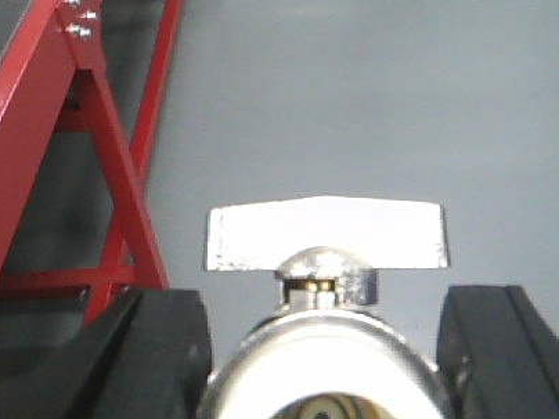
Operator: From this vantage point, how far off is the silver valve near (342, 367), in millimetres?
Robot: About 106 mm
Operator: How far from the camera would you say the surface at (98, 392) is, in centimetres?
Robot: About 9.6 cm
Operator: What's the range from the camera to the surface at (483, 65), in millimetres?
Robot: About 1892 mm
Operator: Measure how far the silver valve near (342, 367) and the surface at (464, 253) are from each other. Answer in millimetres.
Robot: About 1410 mm
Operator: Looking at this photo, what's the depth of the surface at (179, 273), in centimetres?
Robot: About 147.9 cm
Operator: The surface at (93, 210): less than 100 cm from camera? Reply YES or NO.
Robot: NO
